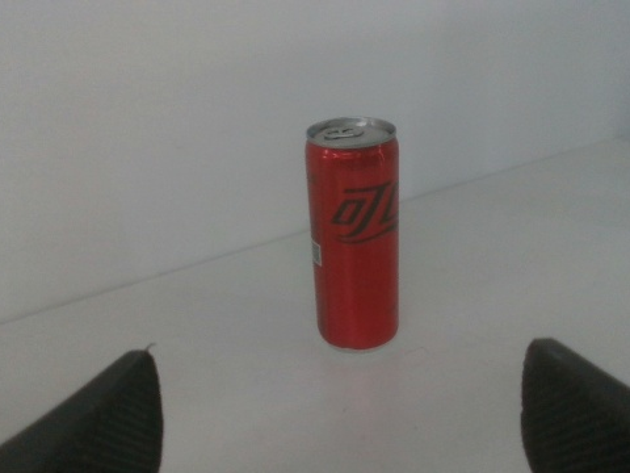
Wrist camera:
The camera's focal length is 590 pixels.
Q1. Camera-wise, the spot at pixel (218,47) or the spot at pixel (574,422), which is closer?
A. the spot at pixel (574,422) B. the spot at pixel (218,47)
A1. A.

Q2. Camera-wise, the spot at pixel (528,209) or the spot at pixel (248,428), which is closer?
A. the spot at pixel (528,209) B. the spot at pixel (248,428)
A2. B.

Q3. Camera-wise, the spot at pixel (320,393) or the spot at pixel (568,222), which is closer?
A. the spot at pixel (568,222) B. the spot at pixel (320,393)
A3. B.

